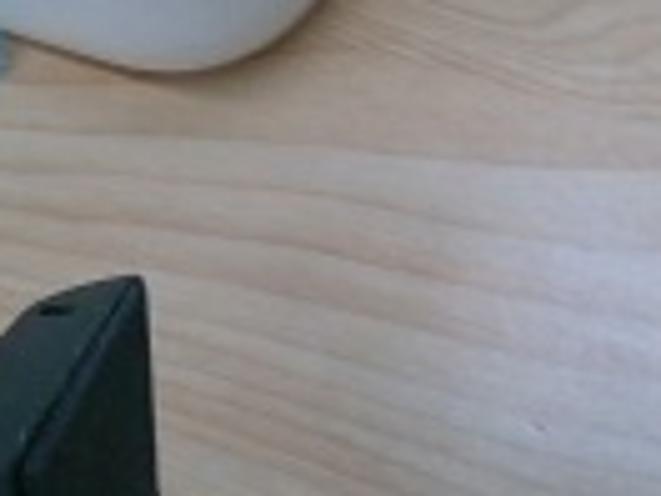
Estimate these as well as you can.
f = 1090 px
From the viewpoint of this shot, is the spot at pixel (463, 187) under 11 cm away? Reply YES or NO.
NO

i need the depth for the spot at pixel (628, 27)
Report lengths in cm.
Close to 21.2 cm.

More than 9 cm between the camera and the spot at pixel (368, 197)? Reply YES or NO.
YES

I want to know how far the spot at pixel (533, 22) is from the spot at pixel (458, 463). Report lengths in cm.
Just about 9.1 cm.

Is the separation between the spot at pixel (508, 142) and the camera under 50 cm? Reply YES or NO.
YES

